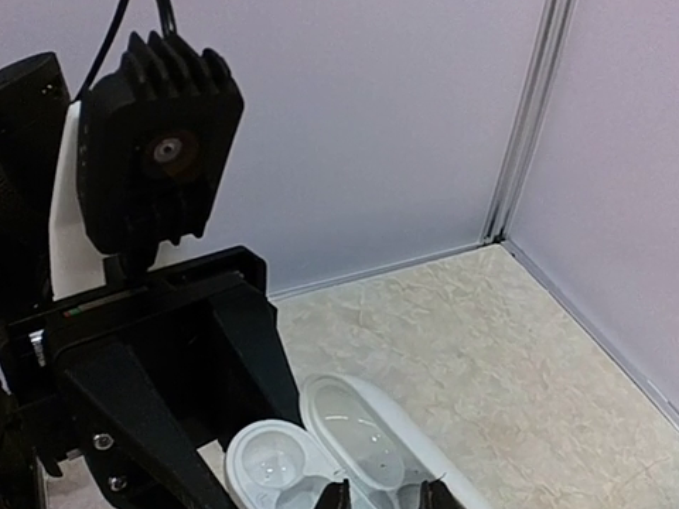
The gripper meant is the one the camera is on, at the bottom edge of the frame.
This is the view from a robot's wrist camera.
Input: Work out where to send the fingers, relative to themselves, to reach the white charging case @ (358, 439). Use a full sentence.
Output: Along the gripper's own axes, the white charging case is offset from the fingertips by 0.6 cm left, 0.4 cm up and 1.6 cm forward.
